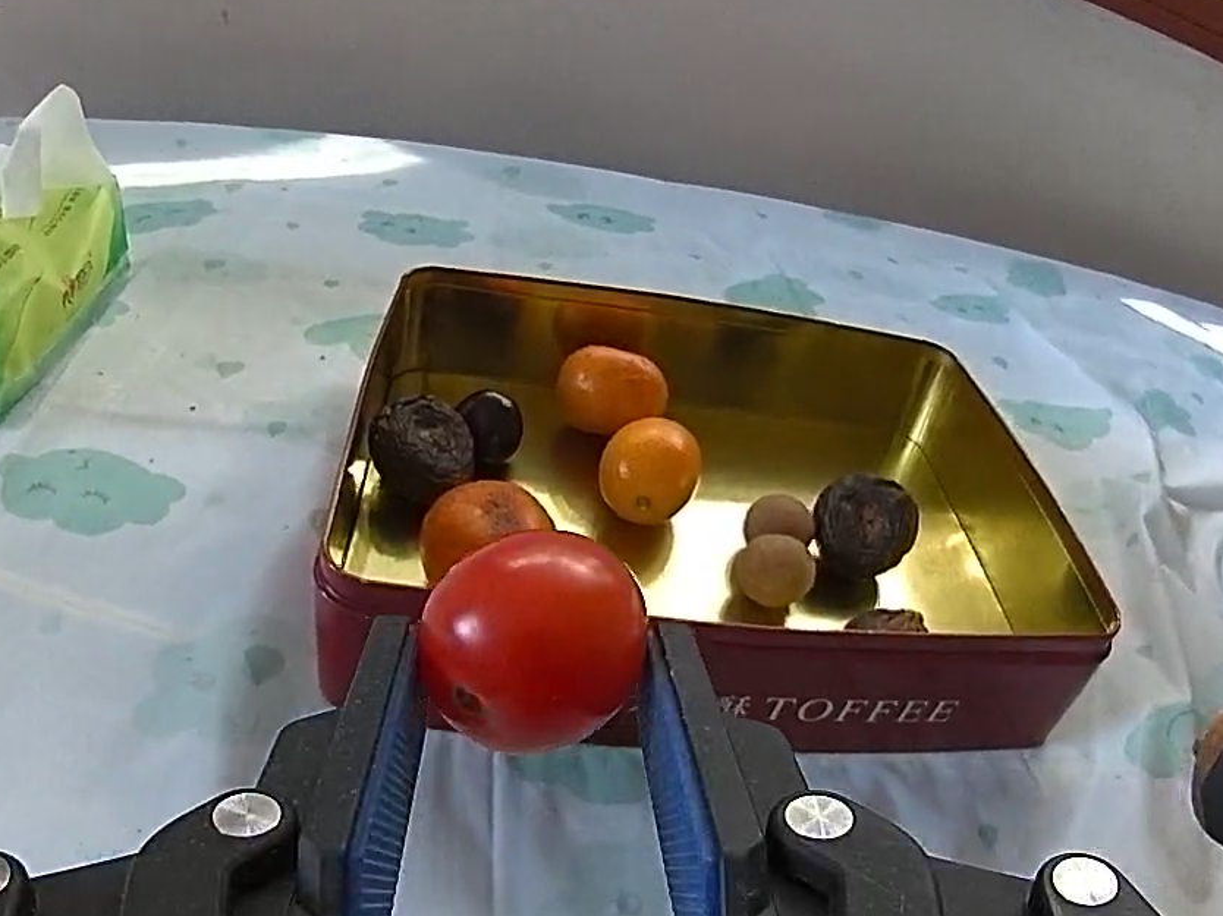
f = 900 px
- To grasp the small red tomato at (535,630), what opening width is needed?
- 2.9 cm
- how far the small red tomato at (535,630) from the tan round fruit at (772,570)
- 18.9 cm
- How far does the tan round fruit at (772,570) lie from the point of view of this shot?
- 27.8 cm
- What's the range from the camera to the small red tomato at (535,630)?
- 10.7 cm
